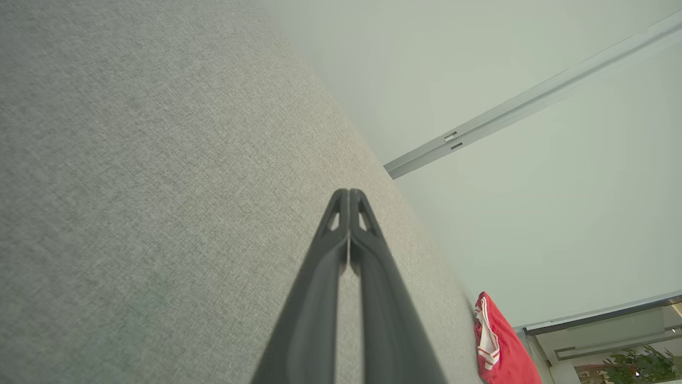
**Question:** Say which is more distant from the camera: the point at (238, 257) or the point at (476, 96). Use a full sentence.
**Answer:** Of the point at (238, 257) and the point at (476, 96), the more remote from the camera is the point at (476, 96).

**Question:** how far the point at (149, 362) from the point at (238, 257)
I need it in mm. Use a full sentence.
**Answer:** Measured point to point, the point at (149, 362) and the point at (238, 257) are 71 mm apart.

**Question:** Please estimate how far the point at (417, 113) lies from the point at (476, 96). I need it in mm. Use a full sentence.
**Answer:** In the real scene, the point at (417, 113) and the point at (476, 96) are separated by 156 mm, point to point.

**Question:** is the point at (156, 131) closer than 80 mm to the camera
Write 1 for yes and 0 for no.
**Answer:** 0

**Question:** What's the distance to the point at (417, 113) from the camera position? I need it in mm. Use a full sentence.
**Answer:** Measured from the camera, the point at (417, 113) is 747 mm away.

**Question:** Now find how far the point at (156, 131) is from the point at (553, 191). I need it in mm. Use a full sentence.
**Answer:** Measured point to point, the point at (553, 191) and the point at (156, 131) are 1017 mm apart.

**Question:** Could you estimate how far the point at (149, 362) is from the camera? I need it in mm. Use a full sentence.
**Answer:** The distance from the camera to the point at (149, 362) is 125 mm.

